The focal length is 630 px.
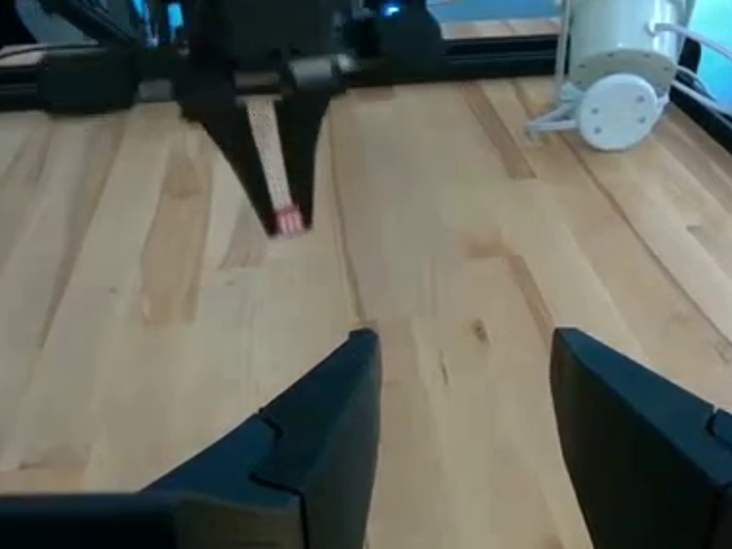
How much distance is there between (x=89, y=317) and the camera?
1.332 feet

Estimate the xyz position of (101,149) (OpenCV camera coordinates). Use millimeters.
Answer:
(-232, -110, 575)

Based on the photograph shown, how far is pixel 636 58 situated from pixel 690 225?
0.149 meters

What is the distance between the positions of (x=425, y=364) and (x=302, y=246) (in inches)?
5.53

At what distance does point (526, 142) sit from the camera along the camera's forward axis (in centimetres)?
55.7

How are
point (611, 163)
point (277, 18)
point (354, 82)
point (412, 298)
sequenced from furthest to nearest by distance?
point (354, 82), point (611, 163), point (412, 298), point (277, 18)

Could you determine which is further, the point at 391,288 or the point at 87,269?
the point at 87,269

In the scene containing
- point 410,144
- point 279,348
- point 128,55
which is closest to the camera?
point 128,55

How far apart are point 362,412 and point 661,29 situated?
52.2 centimetres

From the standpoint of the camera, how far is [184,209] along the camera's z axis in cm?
49.5

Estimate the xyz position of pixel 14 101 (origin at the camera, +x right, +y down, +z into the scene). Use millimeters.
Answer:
(-341, -169, 637)

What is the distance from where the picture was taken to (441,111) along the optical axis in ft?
2.007

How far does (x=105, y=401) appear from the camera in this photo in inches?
13.91

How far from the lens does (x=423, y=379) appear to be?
353 mm

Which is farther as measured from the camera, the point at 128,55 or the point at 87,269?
the point at 87,269

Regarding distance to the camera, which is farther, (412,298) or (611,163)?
(611,163)

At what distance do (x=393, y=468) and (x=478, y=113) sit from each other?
1.310 ft

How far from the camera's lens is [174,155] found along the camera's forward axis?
1.839 ft

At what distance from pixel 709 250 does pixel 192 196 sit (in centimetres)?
39.2

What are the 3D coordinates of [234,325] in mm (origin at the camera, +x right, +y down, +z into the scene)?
(-79, 31, 394)

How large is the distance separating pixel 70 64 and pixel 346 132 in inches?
12.87

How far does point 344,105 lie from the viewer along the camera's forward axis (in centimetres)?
62.7

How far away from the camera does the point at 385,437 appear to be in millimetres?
325
